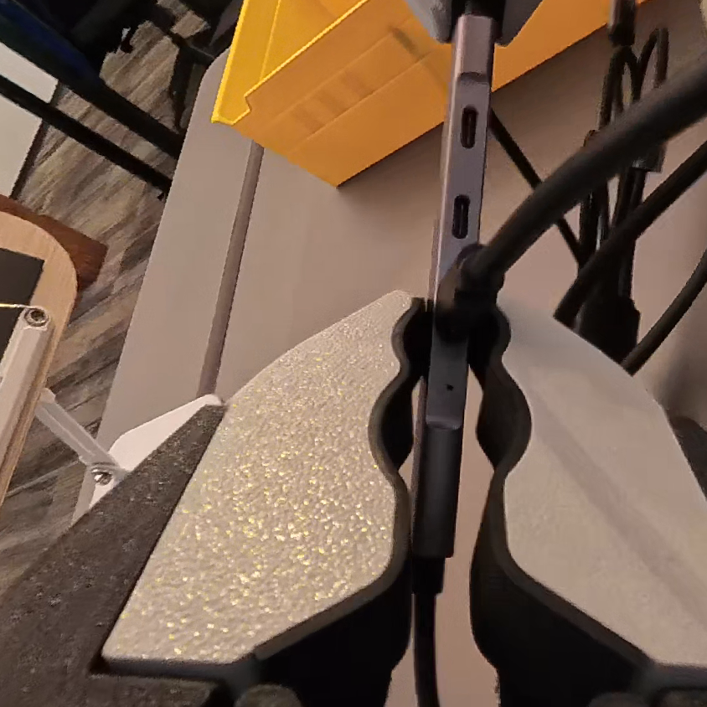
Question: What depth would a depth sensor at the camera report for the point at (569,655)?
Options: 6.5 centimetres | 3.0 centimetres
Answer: 6.5 centimetres

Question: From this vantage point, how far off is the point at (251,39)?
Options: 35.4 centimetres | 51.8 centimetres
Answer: 51.8 centimetres

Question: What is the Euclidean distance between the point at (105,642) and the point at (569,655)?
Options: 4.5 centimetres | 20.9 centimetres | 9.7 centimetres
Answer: 4.5 centimetres

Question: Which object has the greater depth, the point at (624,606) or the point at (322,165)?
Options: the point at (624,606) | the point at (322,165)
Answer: the point at (322,165)

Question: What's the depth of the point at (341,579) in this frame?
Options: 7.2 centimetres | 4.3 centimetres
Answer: 7.2 centimetres

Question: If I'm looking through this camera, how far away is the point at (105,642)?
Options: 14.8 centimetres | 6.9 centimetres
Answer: 6.9 centimetres

